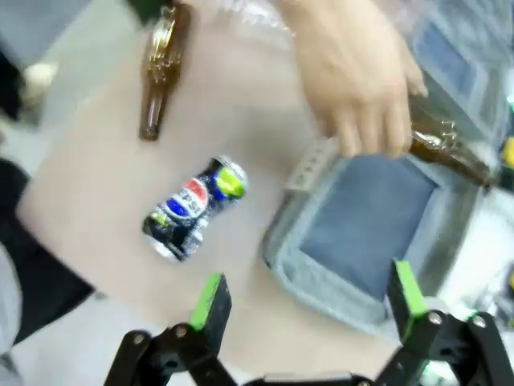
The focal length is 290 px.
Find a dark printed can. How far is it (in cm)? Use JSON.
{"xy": [173, 227], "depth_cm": 30.9}
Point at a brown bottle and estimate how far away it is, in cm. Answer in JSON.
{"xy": [163, 58], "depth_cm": 31.9}
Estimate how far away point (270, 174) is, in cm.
37.5
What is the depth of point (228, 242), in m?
0.359
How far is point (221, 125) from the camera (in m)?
0.372
